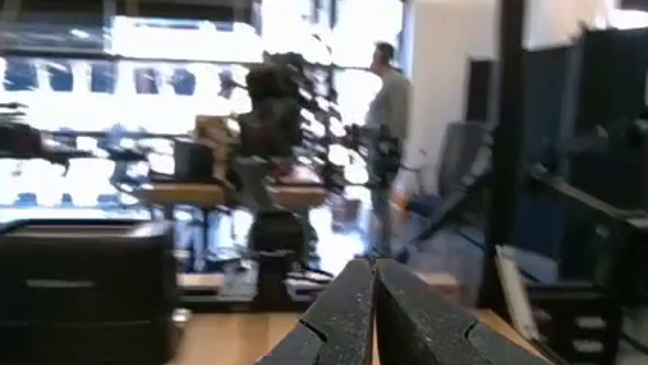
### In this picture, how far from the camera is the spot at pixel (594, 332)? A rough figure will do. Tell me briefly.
About 85 cm from the camera.

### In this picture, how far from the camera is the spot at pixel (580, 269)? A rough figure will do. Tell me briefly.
About 359 cm from the camera.

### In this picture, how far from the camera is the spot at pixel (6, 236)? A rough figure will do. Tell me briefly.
About 56 cm from the camera.

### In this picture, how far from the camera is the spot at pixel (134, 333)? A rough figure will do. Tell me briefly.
About 58 cm from the camera.

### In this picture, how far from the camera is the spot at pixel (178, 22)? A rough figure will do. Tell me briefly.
About 462 cm from the camera.

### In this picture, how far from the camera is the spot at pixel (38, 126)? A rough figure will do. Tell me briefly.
About 440 cm from the camera.

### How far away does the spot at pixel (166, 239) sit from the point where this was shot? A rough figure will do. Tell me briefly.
Approximately 61 cm.

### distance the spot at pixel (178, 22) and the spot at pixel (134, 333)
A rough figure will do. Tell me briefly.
Best guess: 451 cm.

